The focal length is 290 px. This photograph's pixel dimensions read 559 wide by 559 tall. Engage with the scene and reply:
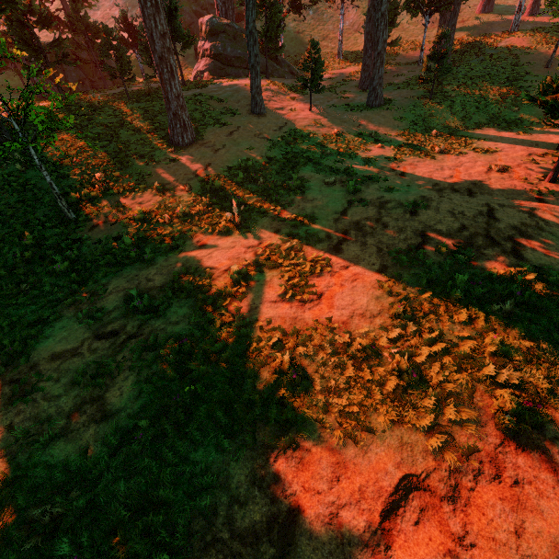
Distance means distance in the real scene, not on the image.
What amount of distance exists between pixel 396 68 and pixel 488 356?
29.2m

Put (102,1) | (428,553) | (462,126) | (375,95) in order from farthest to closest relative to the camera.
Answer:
(102,1), (375,95), (462,126), (428,553)

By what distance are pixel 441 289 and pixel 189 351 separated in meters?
5.50

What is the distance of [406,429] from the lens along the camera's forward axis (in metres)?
4.43

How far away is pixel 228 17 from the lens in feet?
82.7

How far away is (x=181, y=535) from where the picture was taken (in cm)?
381

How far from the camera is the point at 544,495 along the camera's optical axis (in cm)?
375

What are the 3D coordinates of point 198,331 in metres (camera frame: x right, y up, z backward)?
(-1.75, -1.11, -6.28)

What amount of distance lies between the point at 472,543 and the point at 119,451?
4.91 meters

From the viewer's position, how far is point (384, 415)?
4649mm

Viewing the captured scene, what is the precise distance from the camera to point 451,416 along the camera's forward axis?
446cm

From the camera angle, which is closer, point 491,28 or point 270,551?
point 270,551

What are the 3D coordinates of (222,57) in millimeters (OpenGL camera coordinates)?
(-4771, 18677, -24438)

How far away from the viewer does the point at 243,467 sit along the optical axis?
4.32 metres

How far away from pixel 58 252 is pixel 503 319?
12.0 m

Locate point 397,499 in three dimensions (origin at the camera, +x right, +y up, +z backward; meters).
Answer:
(1.52, -2.84, -3.86)

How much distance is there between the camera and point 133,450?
4624 millimetres

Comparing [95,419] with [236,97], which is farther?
[236,97]

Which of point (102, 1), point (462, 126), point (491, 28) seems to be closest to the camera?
point (462, 126)

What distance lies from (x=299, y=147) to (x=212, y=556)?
15332mm

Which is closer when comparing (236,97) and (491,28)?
(236,97)

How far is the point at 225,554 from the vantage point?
11.9 feet

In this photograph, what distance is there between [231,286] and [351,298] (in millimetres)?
2939
